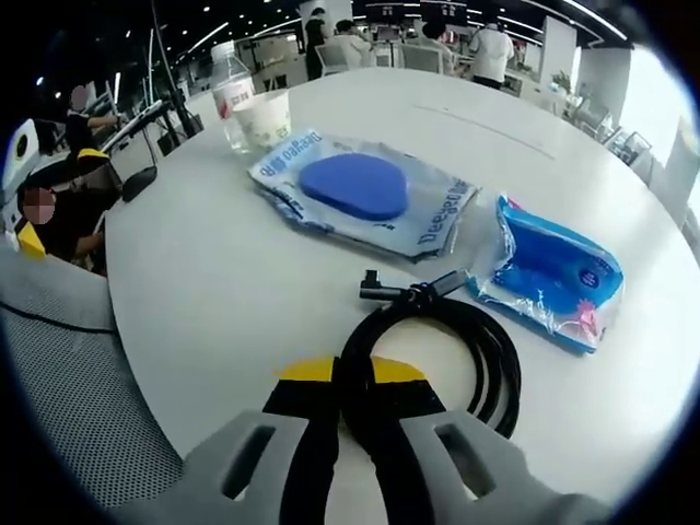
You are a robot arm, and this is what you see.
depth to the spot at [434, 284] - 12.9 cm
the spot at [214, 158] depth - 30.6 cm
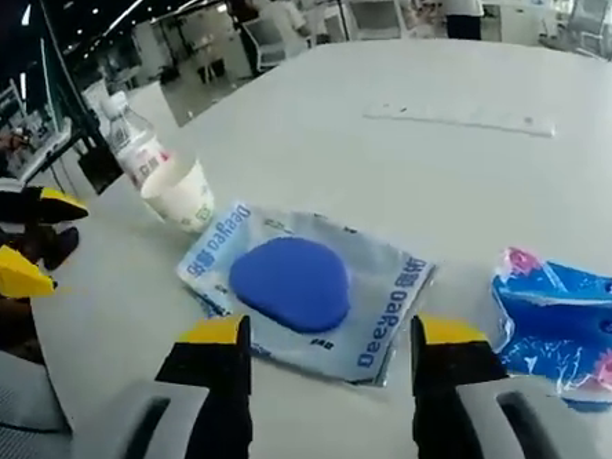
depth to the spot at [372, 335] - 17.8 cm
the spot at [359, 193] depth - 30.2 cm
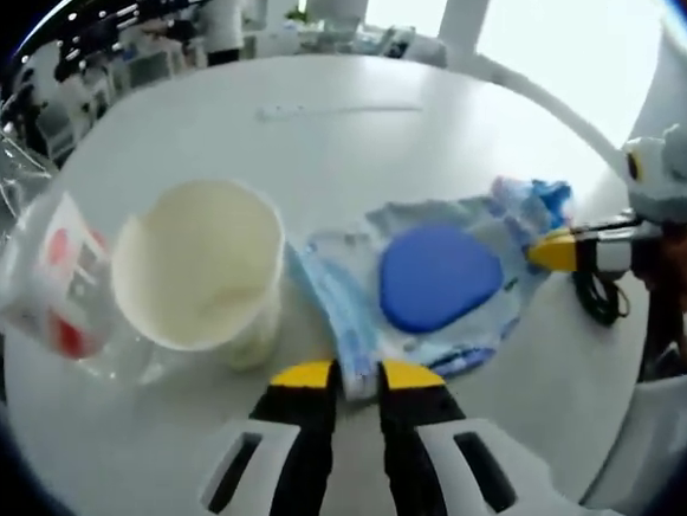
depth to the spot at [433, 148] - 30.2 cm
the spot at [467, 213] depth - 19.9 cm
